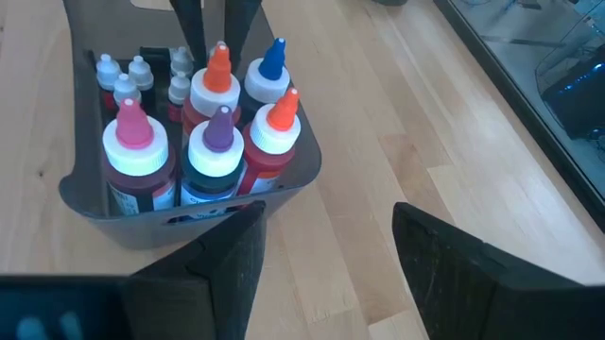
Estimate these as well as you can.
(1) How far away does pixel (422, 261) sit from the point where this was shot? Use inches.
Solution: 3.4 in
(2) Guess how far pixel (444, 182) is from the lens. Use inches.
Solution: 13.7 in
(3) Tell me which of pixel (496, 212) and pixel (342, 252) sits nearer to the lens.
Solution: pixel (342, 252)
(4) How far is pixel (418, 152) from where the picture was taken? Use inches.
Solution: 14.2 in
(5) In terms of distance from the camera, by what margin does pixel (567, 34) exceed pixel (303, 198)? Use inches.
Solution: 63.1 in
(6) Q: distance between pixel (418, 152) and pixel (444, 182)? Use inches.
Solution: 1.8 in
